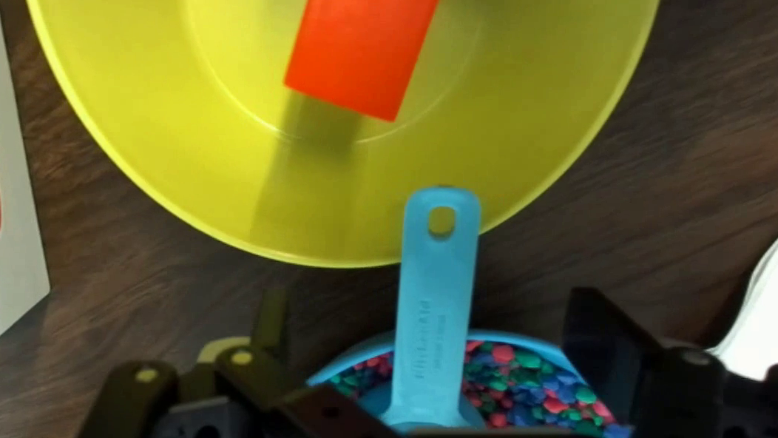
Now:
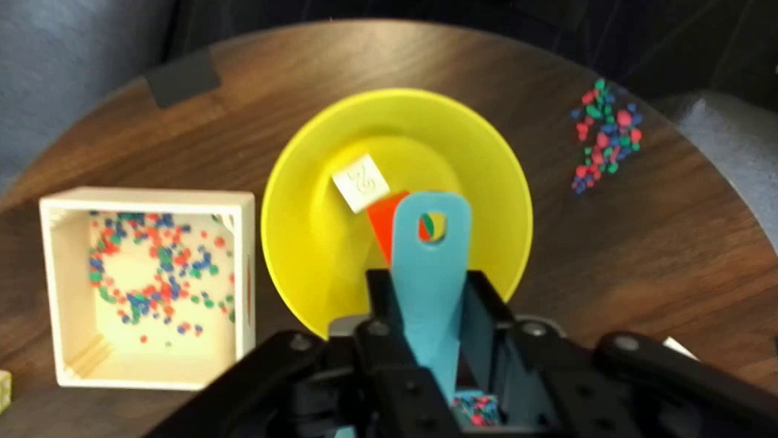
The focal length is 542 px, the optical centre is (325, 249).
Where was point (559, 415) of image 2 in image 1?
on the gripper
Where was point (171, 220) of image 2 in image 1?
out of view
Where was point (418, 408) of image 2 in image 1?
on the gripper
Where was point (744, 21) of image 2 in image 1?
out of view
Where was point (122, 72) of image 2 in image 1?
out of view
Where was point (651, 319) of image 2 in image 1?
[766, 189]
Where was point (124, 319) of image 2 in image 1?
out of view
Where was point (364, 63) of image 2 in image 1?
out of view
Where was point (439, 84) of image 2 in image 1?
out of view
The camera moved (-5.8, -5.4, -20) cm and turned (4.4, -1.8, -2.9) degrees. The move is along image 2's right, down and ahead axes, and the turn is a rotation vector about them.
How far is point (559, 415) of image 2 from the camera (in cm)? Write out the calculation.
In image 1: it moves with the camera, so can't triangulate
Depth by eye ≈ 9.1 cm
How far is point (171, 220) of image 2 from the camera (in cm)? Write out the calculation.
In image 1: out of view, so can't triangulate
Depth by eye ≈ 41.6 cm
